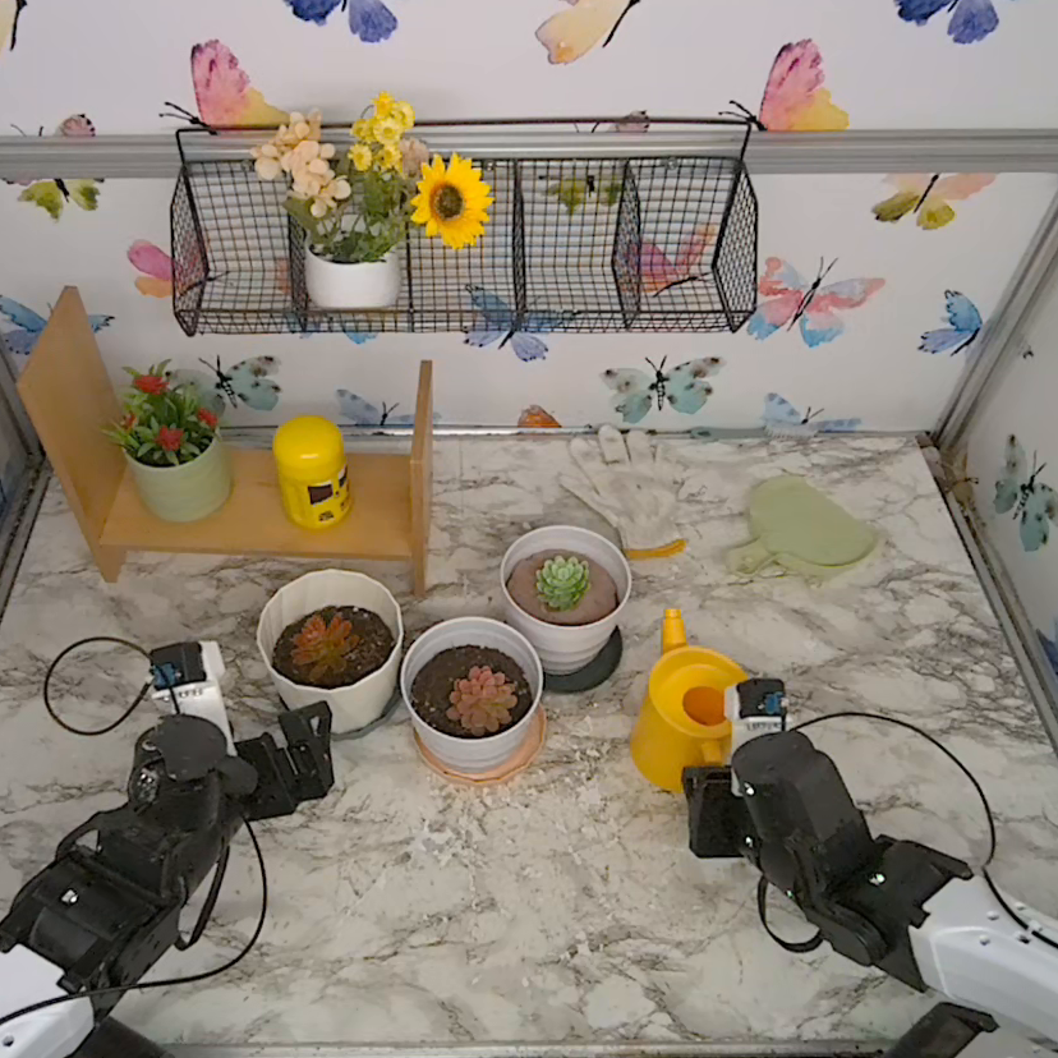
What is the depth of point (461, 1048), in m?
0.808
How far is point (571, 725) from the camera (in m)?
0.978
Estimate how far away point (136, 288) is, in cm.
109.7
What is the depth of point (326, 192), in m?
0.858
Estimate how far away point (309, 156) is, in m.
0.850
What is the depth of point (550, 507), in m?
1.158
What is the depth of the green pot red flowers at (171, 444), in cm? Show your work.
Endpoints: (124, 465), (218, 423)
True span: about 10.4 cm
Span in pixels = sqrt((218 - 124)^2 + (465 - 423)^2) = 103 px
Focal length: about 960 px
Depth = focal length * true span / span in pixels = 960 * 10.4 / 103 = 96.9 cm
